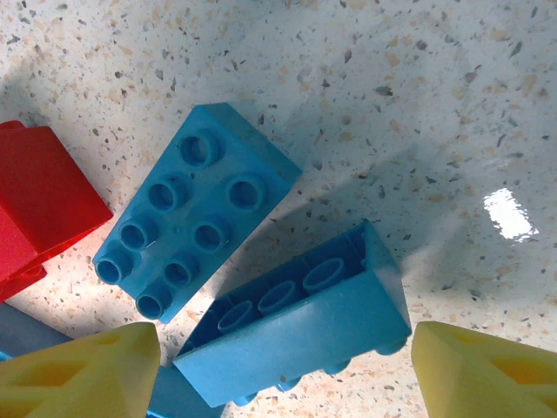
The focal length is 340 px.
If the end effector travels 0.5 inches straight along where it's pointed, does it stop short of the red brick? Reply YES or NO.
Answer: YES
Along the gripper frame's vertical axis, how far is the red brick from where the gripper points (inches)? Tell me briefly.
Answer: Estimate: 1.2 inches up.
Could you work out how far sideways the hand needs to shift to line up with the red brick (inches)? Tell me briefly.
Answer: Roughly 2.9 inches left for the red brick.
